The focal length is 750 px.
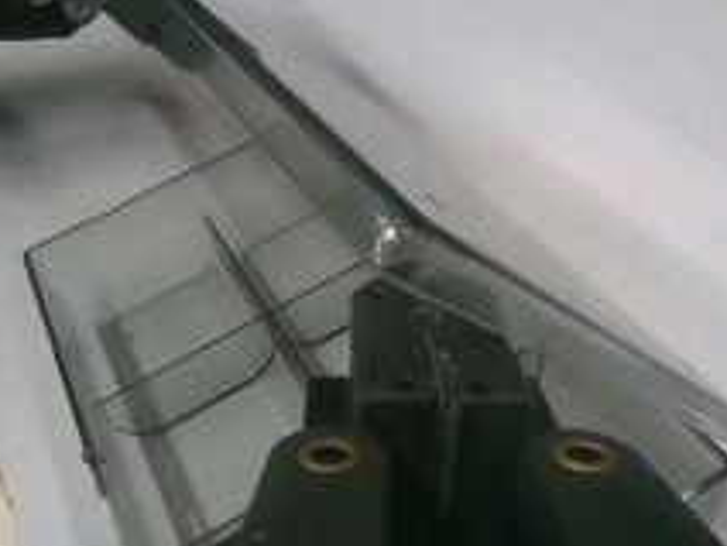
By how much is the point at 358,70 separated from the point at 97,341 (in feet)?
0.61

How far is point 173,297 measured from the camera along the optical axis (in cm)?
27.9

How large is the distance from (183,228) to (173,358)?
0.05m

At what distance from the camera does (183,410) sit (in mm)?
242

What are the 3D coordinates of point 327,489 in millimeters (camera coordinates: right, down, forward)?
(-3, 19, 66)

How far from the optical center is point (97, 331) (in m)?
0.27

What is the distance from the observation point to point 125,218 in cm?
25.3

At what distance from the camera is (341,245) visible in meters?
0.28

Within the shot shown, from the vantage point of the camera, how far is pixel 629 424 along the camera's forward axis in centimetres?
20.6

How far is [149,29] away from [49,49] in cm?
26.5

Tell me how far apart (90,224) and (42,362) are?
61mm

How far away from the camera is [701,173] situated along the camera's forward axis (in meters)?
0.28

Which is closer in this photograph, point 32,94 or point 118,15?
point 118,15

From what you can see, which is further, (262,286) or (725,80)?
(725,80)

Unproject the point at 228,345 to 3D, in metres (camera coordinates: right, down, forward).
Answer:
(-0.047, 0.025, 0.257)

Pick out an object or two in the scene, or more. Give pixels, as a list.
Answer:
- clear box (200, 338)

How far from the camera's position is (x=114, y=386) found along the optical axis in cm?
25.4

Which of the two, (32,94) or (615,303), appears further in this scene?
(32,94)
